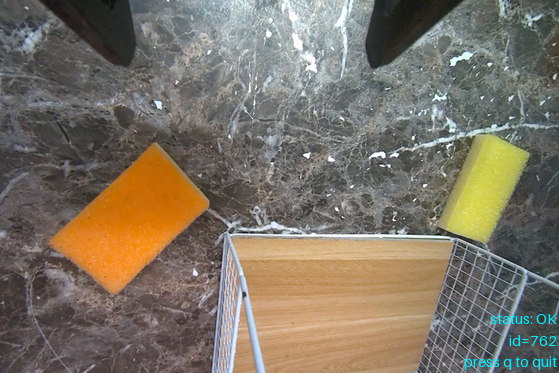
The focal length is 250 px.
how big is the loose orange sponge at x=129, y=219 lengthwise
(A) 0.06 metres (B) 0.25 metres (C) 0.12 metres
C
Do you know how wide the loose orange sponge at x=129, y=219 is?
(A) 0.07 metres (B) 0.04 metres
A
